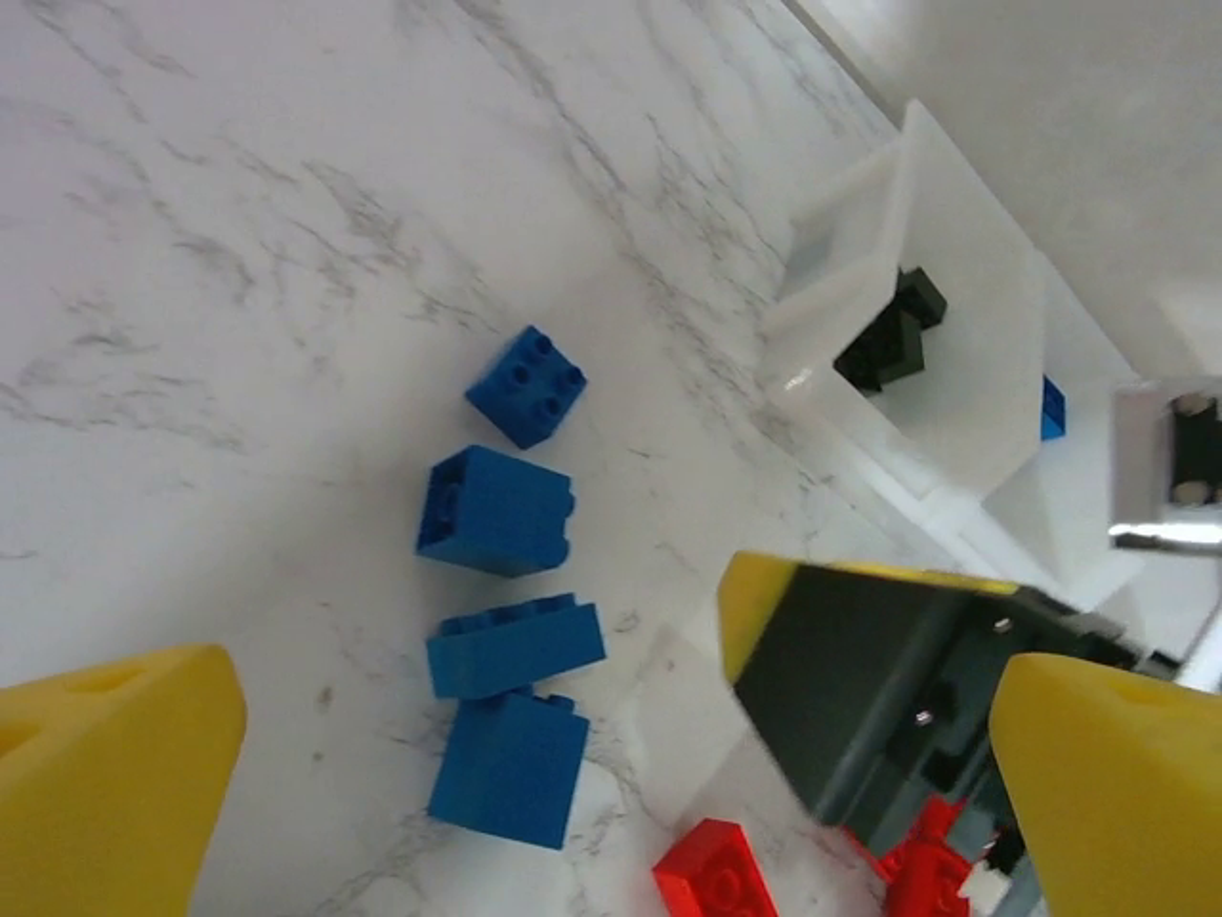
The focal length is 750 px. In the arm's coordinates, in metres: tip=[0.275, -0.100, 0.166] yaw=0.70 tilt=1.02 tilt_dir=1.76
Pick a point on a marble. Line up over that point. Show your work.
Marble: at (287, 214)
Going straight down, the gripper lands at: (279, 693)
Gap right in the image ≈ -0.021 m
Gap up in the image ≈ 0.152 m
Image right, in the arm's axes = (cos(yaw), sin(yaw)) = (cos(0.70), sin(0.70)) = (0.765, 0.644)
Image up, in the arm's axes = (-sin(yaw), cos(yaw)) = (-0.644, 0.765)
Move = gap right · image right + gap up · image up = -0.021 · (0.765, 0.644) + 0.152 · (-0.644, 0.765) = (-0.114, 0.103) m
Target = tip + move = (0.275, -0.100) + (-0.114, 0.103) = (0.161, 0.003) m
Distance to move = √((-0.114)² + 0.103²) = 0.154 m
Lined up to begin with (within 0.02 m)? 0.154 ≥ 0.02, so no
